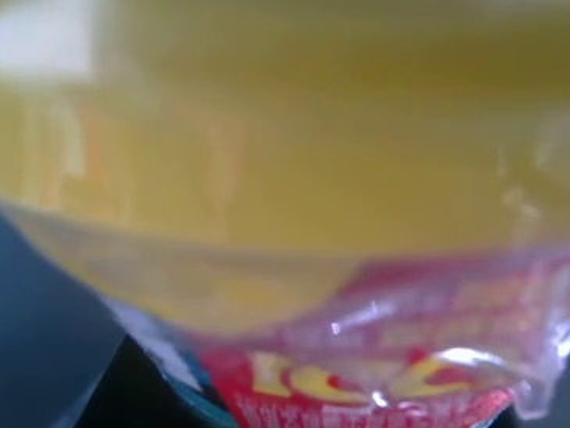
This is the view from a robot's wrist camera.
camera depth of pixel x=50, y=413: 241 millimetres
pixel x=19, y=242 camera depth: 292 millimetres
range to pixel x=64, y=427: 239 millimetres
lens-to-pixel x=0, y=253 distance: 288 millimetres
